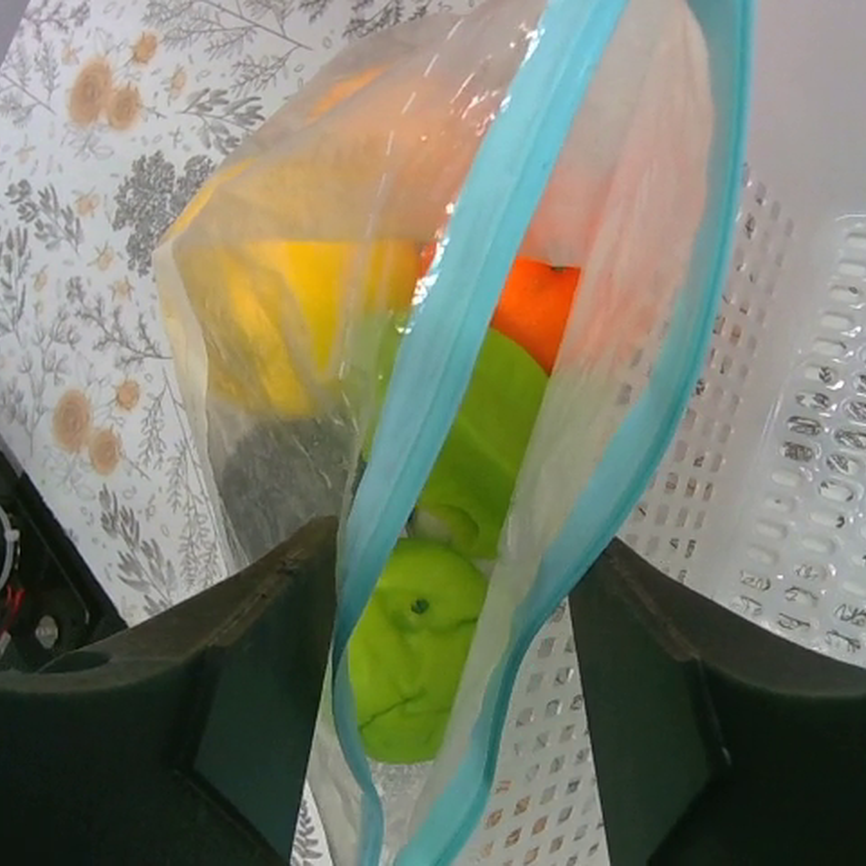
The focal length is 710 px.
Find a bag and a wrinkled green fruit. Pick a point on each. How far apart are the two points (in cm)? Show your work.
Bag: pixel (533, 320), depth ≈ 19.8 cm
Wrinkled green fruit: pixel (412, 639), depth ≈ 20.2 cm
Difference in the image plane ≈ 9.7 cm
Depth difference = 20.2 - 19.8 = 0.4 cm
Straight-line distance = sqrt(difference in the image plane^2 + depth difference^2) = sqrt(9.7^2 + 0.4^2) = 9.7 cm
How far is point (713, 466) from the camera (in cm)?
25.9
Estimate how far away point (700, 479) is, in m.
0.26
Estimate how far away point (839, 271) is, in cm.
24.6
